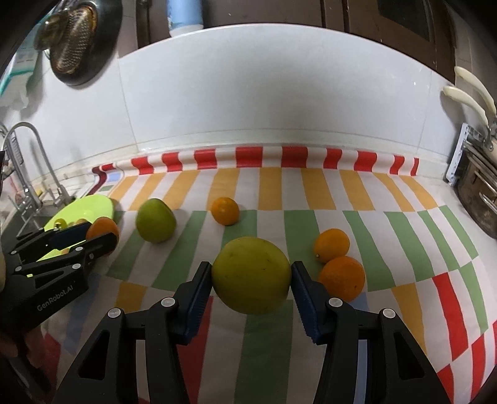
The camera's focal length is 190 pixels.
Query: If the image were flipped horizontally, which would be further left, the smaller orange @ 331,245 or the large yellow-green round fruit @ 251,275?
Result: The smaller orange.
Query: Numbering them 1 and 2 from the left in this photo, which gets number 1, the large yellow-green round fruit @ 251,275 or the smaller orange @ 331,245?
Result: The large yellow-green round fruit.
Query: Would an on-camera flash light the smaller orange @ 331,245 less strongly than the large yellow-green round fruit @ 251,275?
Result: Yes.
